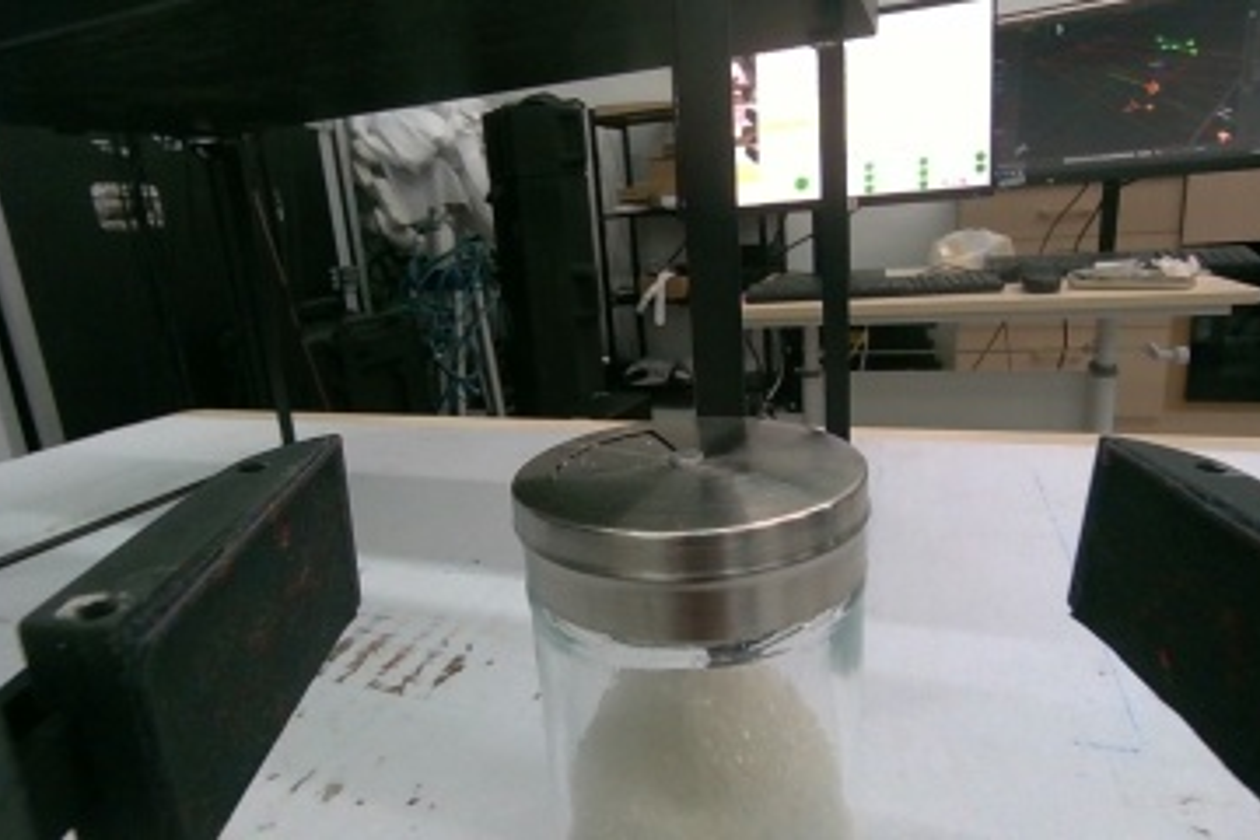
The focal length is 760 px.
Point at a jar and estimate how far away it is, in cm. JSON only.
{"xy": [694, 516], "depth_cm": 8.8}
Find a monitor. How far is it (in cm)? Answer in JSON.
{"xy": [1153, 85], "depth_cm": 131.6}
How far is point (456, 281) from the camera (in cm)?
240.6
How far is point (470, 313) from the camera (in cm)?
241.1
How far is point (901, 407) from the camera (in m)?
1.589
